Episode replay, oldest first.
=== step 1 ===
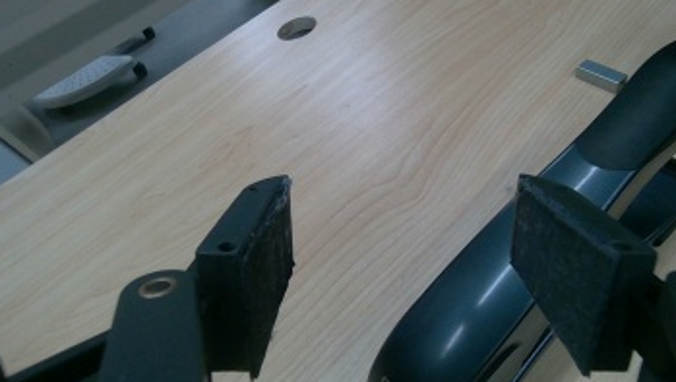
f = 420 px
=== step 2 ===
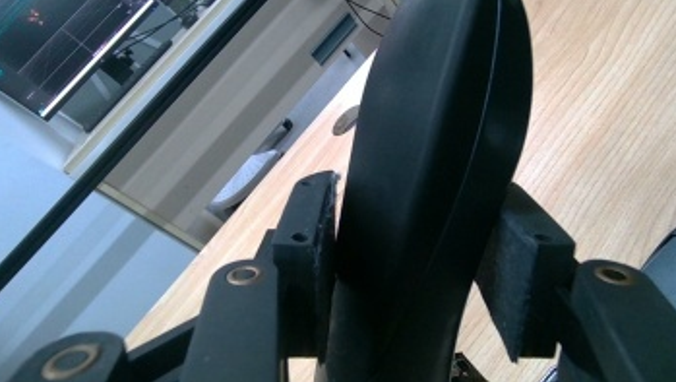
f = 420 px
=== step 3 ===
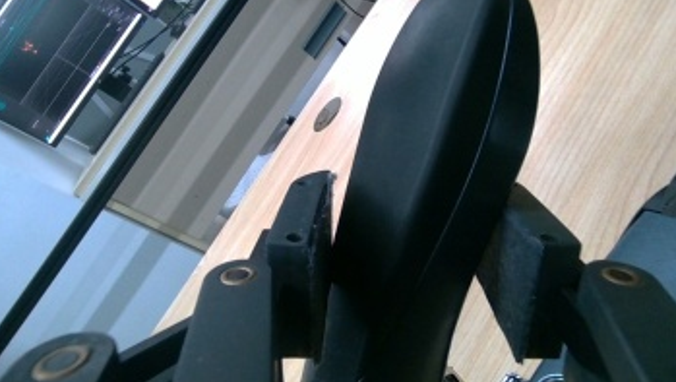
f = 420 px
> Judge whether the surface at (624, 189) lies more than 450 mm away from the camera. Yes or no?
No
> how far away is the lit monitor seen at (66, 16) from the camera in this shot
1593 mm
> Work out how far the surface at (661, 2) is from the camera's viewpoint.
224 mm
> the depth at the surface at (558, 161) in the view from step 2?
269 mm
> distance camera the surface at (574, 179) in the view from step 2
253 mm
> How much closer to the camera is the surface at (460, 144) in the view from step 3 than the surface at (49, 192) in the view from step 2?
1211 mm
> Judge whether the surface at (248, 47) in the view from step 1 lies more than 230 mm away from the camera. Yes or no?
Yes
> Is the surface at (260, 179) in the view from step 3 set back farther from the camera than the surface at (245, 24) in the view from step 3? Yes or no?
No
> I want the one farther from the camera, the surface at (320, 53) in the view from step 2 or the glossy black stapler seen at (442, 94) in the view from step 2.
The surface at (320, 53) in the view from step 2
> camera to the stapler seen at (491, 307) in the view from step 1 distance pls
163 mm
